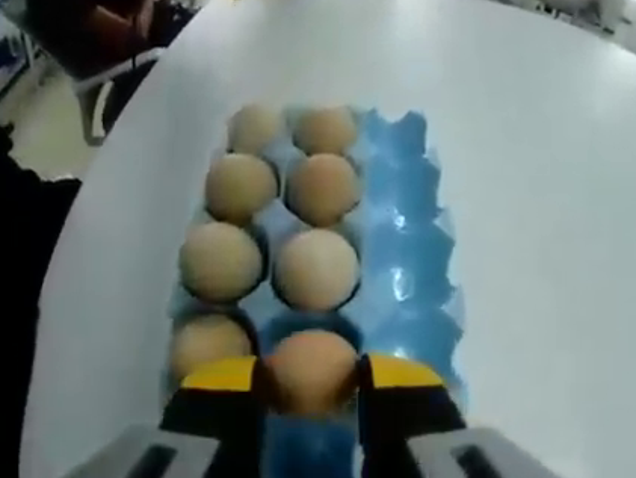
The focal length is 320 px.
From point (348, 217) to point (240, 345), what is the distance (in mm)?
81

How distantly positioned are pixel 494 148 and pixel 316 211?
16.9 cm

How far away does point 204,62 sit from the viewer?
310mm

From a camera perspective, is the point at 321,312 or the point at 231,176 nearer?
the point at 321,312

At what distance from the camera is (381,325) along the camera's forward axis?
138 mm

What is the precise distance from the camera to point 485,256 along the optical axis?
0.183 m

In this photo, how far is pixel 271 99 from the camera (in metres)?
0.264

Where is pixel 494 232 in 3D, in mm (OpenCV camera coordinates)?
(118, -2, 190)

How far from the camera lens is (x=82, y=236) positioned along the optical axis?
0.210m

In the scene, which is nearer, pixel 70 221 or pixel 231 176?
pixel 231 176

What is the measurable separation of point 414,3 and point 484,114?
0.271 metres

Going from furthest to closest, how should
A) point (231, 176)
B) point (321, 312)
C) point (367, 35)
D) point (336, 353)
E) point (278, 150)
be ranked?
point (367, 35), point (278, 150), point (231, 176), point (321, 312), point (336, 353)

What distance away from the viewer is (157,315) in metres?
0.179

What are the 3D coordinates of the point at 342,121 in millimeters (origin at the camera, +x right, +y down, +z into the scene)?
(15, -70, 182)

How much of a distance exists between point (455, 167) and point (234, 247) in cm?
16.7

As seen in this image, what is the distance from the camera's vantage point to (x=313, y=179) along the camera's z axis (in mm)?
160

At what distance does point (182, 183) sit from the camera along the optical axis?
22.5 cm

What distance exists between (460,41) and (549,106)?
13.9 centimetres

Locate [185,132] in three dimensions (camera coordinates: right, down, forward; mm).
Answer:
(-118, -93, 253)

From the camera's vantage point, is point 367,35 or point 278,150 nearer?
point 278,150

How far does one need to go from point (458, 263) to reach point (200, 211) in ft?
0.517

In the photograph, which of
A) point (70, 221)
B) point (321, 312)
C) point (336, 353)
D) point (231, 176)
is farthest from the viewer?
point (70, 221)

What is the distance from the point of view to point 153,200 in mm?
221
